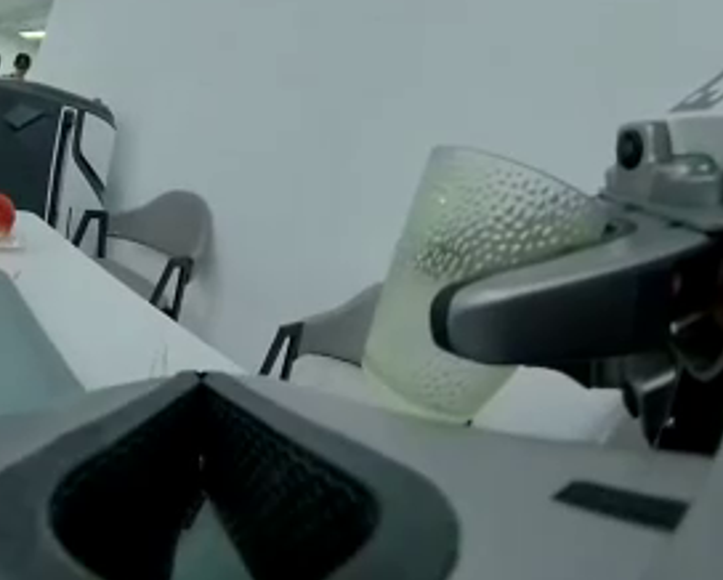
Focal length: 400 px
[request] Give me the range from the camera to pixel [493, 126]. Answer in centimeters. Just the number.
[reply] 114
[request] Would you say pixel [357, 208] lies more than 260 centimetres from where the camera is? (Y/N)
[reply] N
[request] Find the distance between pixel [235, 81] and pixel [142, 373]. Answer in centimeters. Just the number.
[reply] 137
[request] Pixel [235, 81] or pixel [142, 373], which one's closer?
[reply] pixel [142, 373]
